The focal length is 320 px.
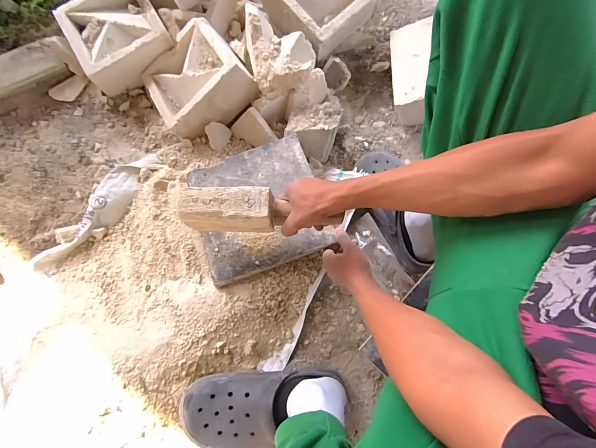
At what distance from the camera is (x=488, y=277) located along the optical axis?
13.52 inches

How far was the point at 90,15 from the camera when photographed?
0.729 meters

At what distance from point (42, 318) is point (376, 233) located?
67.0 cm

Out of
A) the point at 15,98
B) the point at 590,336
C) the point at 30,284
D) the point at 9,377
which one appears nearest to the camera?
the point at 590,336

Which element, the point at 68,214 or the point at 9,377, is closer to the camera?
the point at 9,377

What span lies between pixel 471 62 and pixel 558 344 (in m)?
0.290

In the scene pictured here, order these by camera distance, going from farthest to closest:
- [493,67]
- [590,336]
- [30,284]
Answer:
[30,284] → [493,67] → [590,336]

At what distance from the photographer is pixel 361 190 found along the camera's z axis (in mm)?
417

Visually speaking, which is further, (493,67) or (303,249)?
(303,249)

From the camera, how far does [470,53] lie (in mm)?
350

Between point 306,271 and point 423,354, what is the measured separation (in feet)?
1.178

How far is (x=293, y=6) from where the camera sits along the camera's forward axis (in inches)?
27.64

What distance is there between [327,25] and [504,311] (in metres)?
0.680

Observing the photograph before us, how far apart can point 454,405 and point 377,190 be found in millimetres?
247

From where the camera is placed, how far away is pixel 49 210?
69.0cm

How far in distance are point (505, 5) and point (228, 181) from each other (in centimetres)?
49.3

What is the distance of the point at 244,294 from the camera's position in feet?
1.950

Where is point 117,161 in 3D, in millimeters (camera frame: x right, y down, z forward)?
(-399, -138, 706)

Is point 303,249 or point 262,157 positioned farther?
point 262,157

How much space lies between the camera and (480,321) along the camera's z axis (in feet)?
1.069

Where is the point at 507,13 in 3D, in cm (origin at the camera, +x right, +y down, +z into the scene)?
(20.9, -21.0, 32.0)

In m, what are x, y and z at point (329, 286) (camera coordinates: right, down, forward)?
(0.065, 0.127, 0.653)

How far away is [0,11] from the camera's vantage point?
0.783 meters
